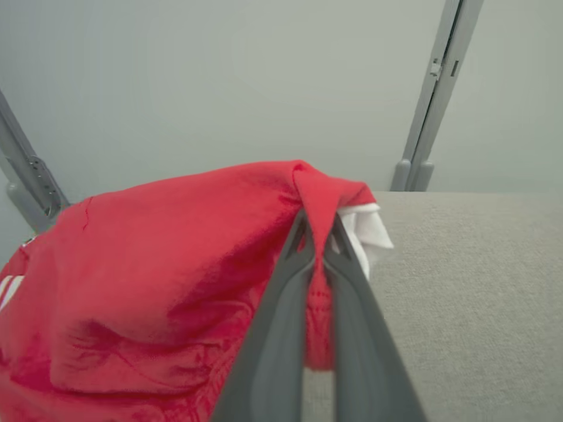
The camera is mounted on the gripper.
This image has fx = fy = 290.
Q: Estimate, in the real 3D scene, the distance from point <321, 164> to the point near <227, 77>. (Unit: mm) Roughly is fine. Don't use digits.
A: Three hundred ten millimetres
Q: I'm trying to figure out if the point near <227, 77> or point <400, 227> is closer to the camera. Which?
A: Point <400, 227>
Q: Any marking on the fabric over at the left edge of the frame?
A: Yes, there are white stripes on it there.
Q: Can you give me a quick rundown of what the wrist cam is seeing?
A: A piece of red fabric with some white on it is bunched up on a grey surface, with part of it between the gripper's dark grey fingers. Behind it are pale, smooth panels with grey metal strips or posts.
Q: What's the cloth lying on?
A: A grey, speckled surface
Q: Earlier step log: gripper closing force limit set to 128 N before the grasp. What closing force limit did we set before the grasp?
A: The closing force limit was set to 128 N.
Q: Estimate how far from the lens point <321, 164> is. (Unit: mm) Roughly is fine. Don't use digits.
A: Seven hundred fifty-five millimetres
